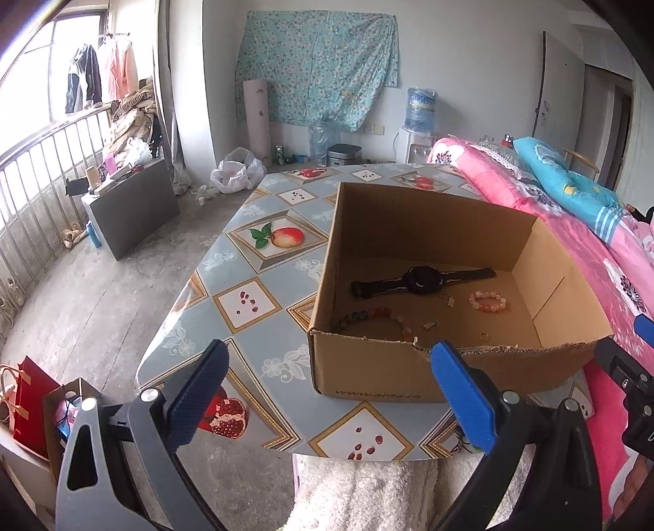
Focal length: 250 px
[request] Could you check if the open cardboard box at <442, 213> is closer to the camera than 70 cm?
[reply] Yes.
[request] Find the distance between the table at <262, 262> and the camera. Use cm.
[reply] Around 35.7 cm.
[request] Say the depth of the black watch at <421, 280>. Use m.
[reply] 0.312 m or so.
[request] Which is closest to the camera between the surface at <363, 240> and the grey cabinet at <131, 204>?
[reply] The surface at <363, 240> is closer to the camera.
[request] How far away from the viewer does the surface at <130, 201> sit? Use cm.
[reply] That's 106.4 cm.
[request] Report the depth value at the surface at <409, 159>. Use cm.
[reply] About 188.5 cm.
